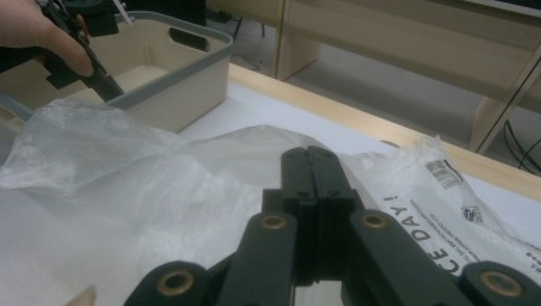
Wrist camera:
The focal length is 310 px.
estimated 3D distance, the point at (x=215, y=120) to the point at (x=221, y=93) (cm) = 4
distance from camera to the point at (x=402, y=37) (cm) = 145
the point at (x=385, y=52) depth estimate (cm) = 153
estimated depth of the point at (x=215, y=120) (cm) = 43
